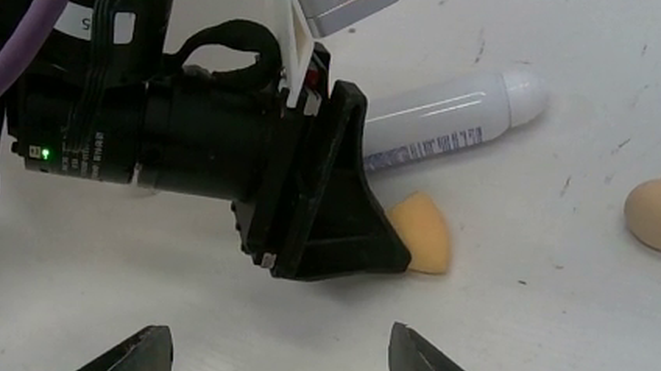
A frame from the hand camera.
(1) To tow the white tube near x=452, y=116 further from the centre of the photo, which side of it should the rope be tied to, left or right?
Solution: right
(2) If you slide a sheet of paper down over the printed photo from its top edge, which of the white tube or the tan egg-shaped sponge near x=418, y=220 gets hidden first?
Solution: the white tube
